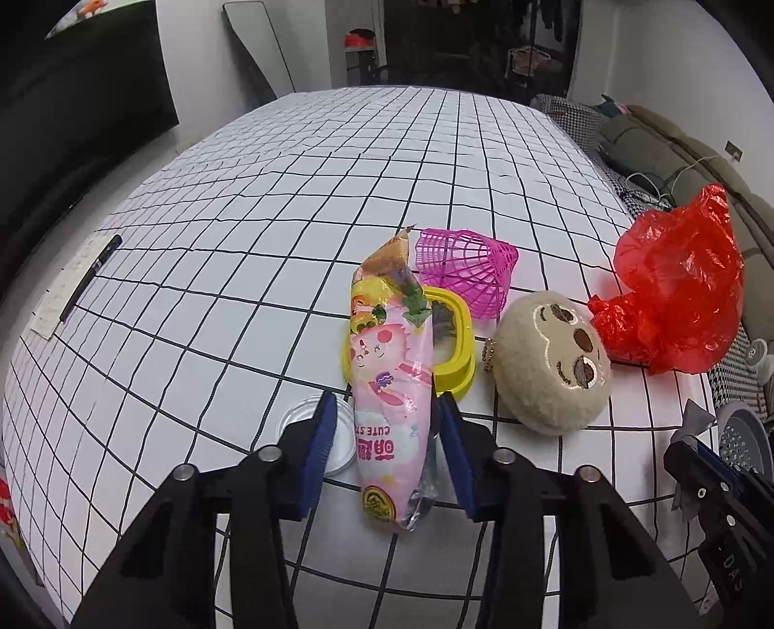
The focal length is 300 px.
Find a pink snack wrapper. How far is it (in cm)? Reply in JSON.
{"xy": [387, 368], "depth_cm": 10.3}
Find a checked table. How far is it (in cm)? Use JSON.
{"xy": [218, 252], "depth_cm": 22.5}
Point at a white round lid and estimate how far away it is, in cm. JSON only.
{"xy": [343, 440], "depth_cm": 13.2}
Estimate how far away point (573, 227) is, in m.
0.24
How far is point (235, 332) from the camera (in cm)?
17.4
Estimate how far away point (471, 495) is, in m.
0.07
